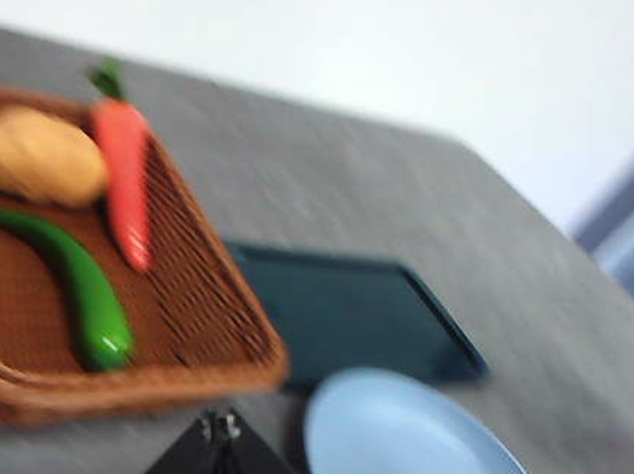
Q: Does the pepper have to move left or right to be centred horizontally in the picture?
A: Right.
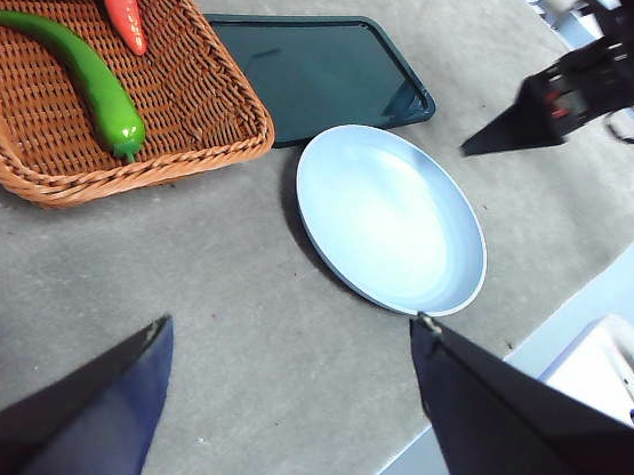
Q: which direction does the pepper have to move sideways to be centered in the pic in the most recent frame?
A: Right.
